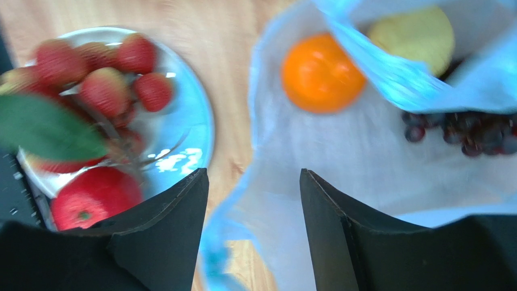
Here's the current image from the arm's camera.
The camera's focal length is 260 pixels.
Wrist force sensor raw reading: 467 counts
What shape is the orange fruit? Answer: It is roundish, like a ball.
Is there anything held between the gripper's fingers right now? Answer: No, the fingers are open and nothing is held between them.
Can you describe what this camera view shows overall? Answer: The view looks down at a wooden surface with a pale blue plate of red fruit on the left. On the right is a light blue plastic bag or liner with an orange fruit, a yellowish-green fruit and some dark grapes on it. Two black gripper fingers reach in from the bottom edge.
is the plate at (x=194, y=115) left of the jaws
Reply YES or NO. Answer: YES
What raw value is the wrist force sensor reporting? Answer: 467 counts
